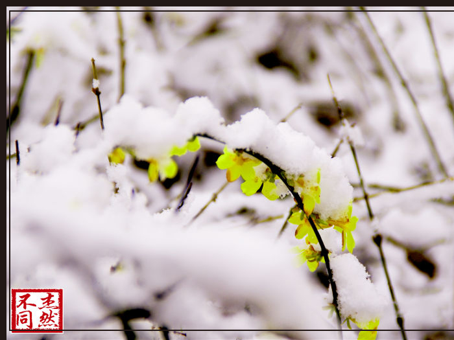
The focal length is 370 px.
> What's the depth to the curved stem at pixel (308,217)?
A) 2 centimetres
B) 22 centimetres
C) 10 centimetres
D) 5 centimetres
B
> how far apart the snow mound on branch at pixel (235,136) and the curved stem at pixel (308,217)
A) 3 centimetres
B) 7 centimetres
B
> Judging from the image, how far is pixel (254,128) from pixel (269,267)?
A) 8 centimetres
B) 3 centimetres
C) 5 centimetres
A
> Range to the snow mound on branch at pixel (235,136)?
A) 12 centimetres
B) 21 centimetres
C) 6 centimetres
B
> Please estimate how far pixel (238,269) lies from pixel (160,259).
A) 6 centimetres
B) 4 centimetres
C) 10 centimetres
B
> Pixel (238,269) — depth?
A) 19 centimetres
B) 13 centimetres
A
